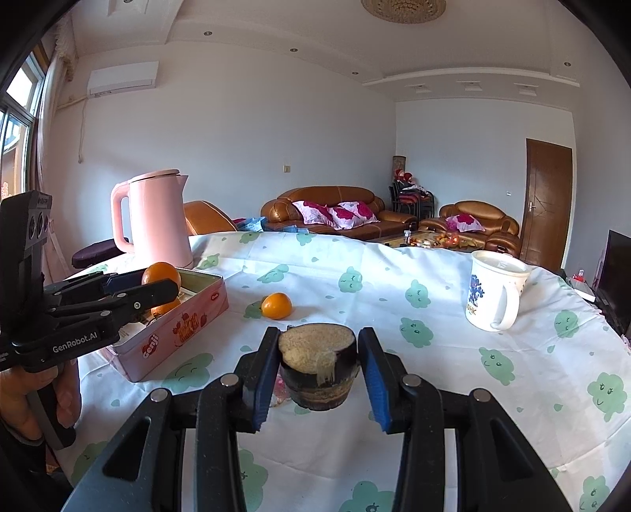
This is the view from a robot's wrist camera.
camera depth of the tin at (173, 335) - 242mm.
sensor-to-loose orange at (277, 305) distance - 313mm.
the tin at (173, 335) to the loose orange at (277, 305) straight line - 140mm.
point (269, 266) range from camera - 483mm.
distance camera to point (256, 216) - 2851mm.
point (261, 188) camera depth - 2788mm.
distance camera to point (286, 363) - 97mm.
